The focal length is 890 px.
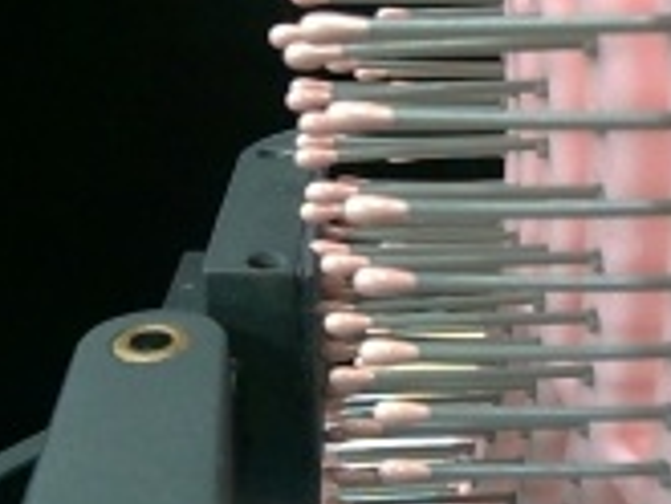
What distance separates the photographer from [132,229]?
1234 millimetres

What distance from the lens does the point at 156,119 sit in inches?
48.36

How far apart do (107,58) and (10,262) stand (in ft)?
0.962

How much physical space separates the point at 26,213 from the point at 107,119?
16.1 cm

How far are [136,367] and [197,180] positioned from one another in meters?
1.219

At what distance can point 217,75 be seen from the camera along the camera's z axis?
4.155 feet

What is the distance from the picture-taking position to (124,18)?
46.49 inches

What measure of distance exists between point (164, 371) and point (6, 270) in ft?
3.785

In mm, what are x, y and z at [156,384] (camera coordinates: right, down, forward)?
(-14, 10, 71)

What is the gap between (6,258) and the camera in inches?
45.28

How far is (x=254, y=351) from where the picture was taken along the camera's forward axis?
0.084 metres

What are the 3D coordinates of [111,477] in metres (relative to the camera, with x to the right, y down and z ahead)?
(-0.015, 0.015, 0.062)

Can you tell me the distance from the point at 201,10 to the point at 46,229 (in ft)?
1.207

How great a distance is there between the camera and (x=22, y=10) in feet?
3.635

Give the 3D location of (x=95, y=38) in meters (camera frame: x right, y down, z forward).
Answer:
(-0.312, -0.281, 1.165)

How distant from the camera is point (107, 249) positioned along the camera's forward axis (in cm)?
121.9

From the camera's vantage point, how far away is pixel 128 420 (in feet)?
0.220
